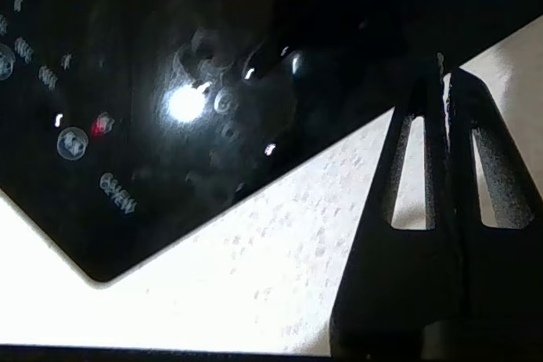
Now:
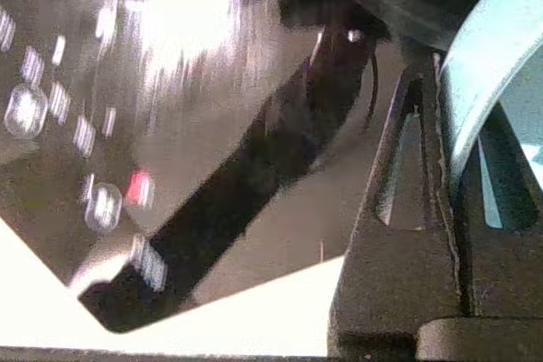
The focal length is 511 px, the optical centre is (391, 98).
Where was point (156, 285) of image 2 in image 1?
[131, 222]
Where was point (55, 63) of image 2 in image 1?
[16, 15]
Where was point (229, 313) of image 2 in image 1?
[200, 247]
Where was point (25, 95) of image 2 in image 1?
out of view
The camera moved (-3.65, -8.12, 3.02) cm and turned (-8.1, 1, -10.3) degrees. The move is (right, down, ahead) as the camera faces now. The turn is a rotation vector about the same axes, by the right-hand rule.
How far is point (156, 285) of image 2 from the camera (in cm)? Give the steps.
Same point in image 1: (131, 222)
Lens distortion: small
Corrected for the turn = (131, 222) rotated by (8.1, -1, 10.3) degrees = (113, 100)
Disparity in y = 100 - 285 = -185 px
Pixels from centre = 100 - 98 = 2 px
Depth = (focal length * move down - pixels from centre * move ahead) / disparity = (511 * (-8.12) - 2 * 3.02) / (-185) = (-4149.32 - 6.04) / (-185) = -4155.36 / (-185) = 22.5 cm
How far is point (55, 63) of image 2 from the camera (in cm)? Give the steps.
Same point in image 1: (16, 15)
Lens distortion: small
Corrected for the turn = (16, 15) rotated by (8.1, -1, 10.3) degrees = (14, -134)
Disparity in y = -134 - 63 = -197 px
Pixels from centre = -134 - 98 = -232 px
Depth = (focal length * move down - pixels from centre * move ahead) / disparity = (511 * (-8.12) - (-232) * 3.02) / (-197) = (-4149.32 - (-700.64)) / (-197) = -3448.68 / (-197) = 17.5 cm
